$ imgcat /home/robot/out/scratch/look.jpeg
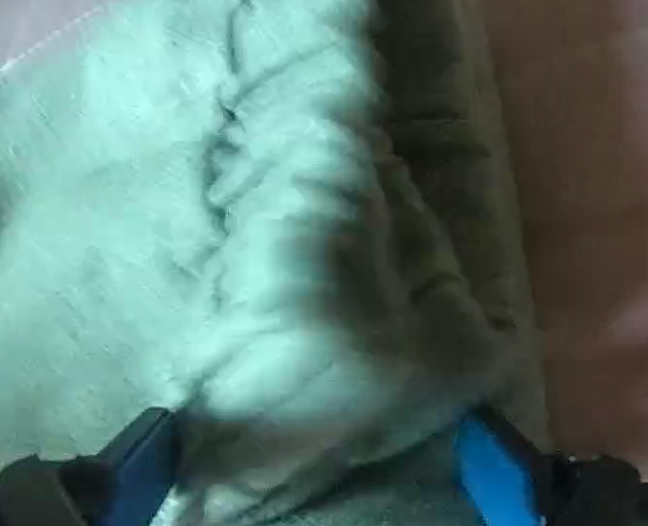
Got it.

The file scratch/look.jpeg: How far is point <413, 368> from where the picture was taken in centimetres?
about 12.1 centimetres

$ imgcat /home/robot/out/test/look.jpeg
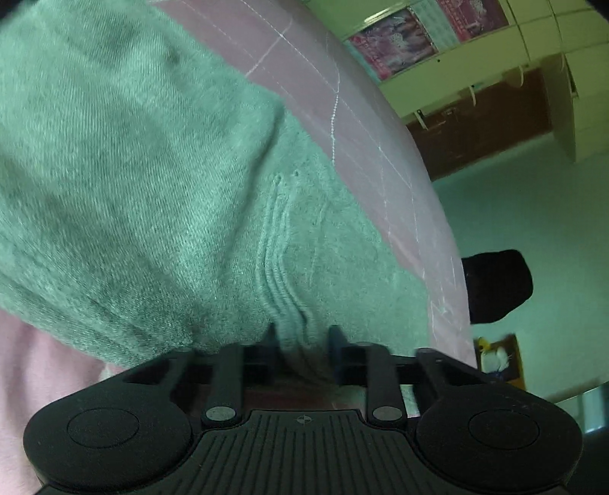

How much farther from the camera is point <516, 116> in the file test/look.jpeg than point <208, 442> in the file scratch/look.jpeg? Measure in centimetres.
172.3 centimetres

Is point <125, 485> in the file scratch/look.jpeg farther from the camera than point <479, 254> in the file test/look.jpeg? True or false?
false

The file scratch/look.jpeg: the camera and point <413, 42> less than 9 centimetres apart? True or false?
false

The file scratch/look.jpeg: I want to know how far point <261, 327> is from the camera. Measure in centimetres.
about 12.2 centimetres

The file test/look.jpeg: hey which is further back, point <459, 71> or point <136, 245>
point <459, 71>

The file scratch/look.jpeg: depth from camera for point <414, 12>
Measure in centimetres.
about 17.1 centimetres

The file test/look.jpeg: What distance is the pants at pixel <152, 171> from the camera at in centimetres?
about 11.5 centimetres

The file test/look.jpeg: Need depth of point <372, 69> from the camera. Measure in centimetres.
about 148.6 centimetres

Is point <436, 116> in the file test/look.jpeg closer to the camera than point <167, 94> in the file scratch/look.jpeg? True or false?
false

